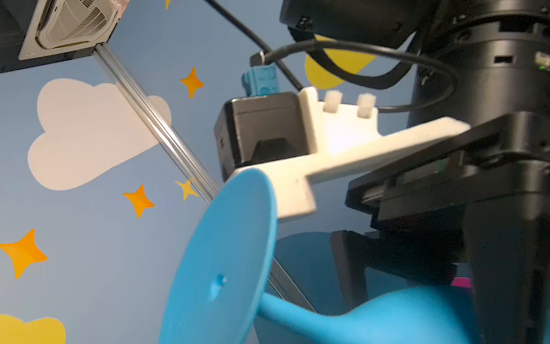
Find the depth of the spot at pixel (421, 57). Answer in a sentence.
From the lens, the spot at pixel (421, 57) is about 182 millimeters away.
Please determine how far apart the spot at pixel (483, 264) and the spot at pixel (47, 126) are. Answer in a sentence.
The actual distance between the spot at pixel (483, 264) and the spot at pixel (47, 126) is close to 656 millimeters.
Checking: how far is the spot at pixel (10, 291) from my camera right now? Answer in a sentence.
The z-distance from the camera to the spot at pixel (10, 291) is 417 millimeters.
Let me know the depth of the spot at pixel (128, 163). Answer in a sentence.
In camera coordinates, the spot at pixel (128, 163) has a depth of 678 millimeters.
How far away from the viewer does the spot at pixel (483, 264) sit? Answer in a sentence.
Along the camera's viewing axis, the spot at pixel (483, 264) is 125 millimeters out.
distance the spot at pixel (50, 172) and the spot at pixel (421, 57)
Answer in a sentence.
The distance from the spot at pixel (50, 172) to the spot at pixel (421, 57) is 573 millimeters.
